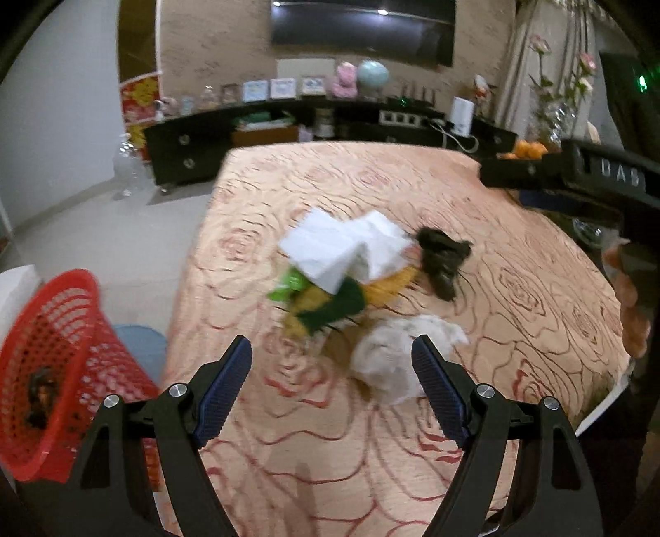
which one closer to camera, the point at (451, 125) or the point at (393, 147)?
point at (393, 147)

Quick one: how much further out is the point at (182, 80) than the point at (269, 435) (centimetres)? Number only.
94.7

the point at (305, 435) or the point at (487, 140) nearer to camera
point at (305, 435)

